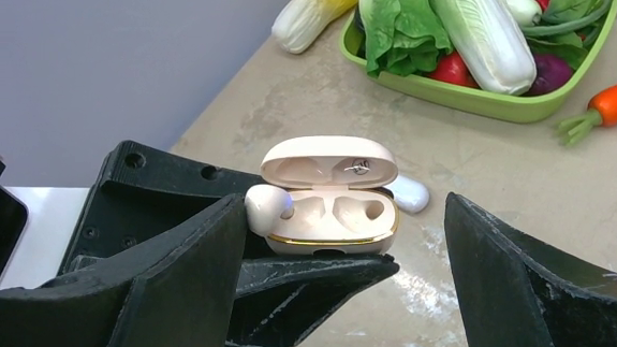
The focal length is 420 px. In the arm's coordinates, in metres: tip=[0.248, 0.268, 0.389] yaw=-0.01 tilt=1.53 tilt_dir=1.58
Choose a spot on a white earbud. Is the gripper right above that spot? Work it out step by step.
White earbud: pixel (268, 202)
Going straight down, the gripper lands at: (361, 226)
Offset right in the image ≈ -0.028 m
Offset up in the image ≈ 0.003 m
Image right, in the arm's axes = (cos(yaw), sin(yaw)) = (cos(-0.01), sin(-0.01)) = (1.000, -0.010)
Image up, in the arm's axes = (-sin(yaw), cos(yaw)) = (0.010, 1.000)
Move = offset right * image right + offset up * image up = -0.028 * (1.000, -0.010) + 0.003 * (0.010, 1.000) = (-0.028, 0.003) m
Goal = tip + move = (0.248, 0.268) + (-0.028, 0.003) = (0.220, 0.271) m
Distance to move = sqrt((-0.028)^2 + 0.003^2) = 0.028 m
Lined up (within 0.02 m)? 0.028 >= 0.02, so no
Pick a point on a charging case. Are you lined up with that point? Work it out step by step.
Charging case: pixel (331, 173)
Going straight down, the gripper lands at: (361, 226)
Offset right in the image ≈ -0.008 m
Offset up in the image ≈ 0.019 m
Image right, in the arm's axes = (cos(yaw), sin(yaw)) = (cos(-0.01), sin(-0.01)) = (1.000, -0.010)
Image up, in the arm's axes = (-sin(yaw), cos(yaw)) = (0.010, 1.000)
Move = offset right * image right + offset up * image up = -0.008 * (1.000, -0.010) + 0.019 * (0.010, 1.000) = (-0.008, 0.019) m
Goal = tip + move = (0.248, 0.268) + (-0.008, 0.019) = (0.240, 0.287) m
Distance to move = sqrt((-0.008)^2 + 0.019^2) = 0.021 m
Lined up (within 0.02 m)? 0.021 >= 0.02, so no
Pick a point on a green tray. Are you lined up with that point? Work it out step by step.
Green tray: pixel (516, 109)
Going straight down, the gripper lands at: (361, 226)
Offset right in the image ≈ 0.115 m
Offset up in the image ≈ 0.277 m
Image right, in the arm's axes = (cos(yaw), sin(yaw)) = (cos(-0.01), sin(-0.01)) = (1.000, -0.010)
Image up, in the arm's axes = (-sin(yaw), cos(yaw)) = (0.010, 1.000)
Move = offset right * image right + offset up * image up = 0.115 * (1.000, -0.010) + 0.277 * (0.010, 1.000) = (0.118, 0.276) m
Goal = tip + move = (0.248, 0.268) + (0.118, 0.276) = (0.366, 0.544) m
Distance to move = sqrt(0.118^2 + 0.276^2) = 0.300 m
Lined up (within 0.02 m)? 0.300 >= 0.02, so no
